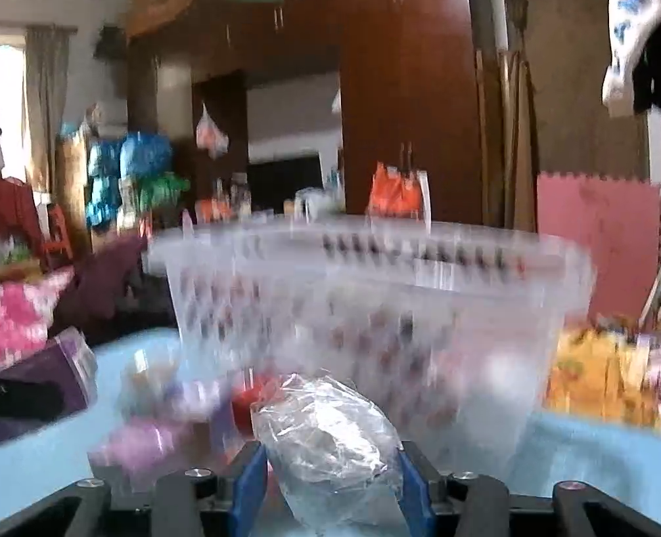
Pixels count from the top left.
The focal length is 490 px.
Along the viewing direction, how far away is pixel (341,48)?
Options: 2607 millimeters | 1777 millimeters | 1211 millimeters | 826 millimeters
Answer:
2607 millimeters
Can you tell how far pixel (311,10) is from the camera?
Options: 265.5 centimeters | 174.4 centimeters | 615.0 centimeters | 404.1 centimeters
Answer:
265.5 centimeters
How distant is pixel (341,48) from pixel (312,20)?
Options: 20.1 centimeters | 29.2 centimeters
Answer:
29.2 centimeters
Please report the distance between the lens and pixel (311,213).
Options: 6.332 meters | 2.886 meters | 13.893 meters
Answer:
2.886 meters
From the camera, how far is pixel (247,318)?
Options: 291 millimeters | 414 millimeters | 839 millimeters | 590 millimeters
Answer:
291 millimeters
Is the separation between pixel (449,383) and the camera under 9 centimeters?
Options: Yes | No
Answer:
No
